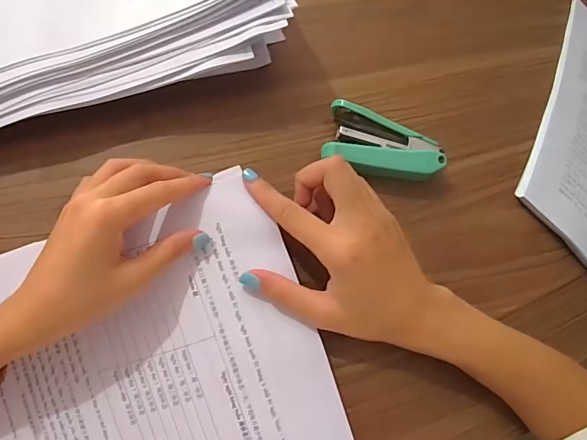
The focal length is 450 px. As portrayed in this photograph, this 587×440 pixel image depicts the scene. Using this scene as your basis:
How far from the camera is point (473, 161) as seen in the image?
13.29 inches

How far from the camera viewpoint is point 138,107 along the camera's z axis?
1.002 ft

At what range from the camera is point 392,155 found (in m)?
0.31

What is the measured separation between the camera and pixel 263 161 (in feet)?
1.01

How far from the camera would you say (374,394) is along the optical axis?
0.942ft

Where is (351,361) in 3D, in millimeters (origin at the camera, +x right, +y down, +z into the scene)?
(43, 94, 290)

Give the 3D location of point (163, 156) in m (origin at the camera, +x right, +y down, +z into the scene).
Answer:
(-0.091, -0.044, 0.302)

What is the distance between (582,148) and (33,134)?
0.47 metres

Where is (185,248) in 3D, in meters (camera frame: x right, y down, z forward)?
(-0.063, 0.017, 0.258)

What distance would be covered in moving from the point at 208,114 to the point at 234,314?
0.478ft

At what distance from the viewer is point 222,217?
0.915 feet

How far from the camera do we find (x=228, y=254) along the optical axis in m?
0.28

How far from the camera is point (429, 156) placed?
312 mm

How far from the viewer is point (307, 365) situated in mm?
270
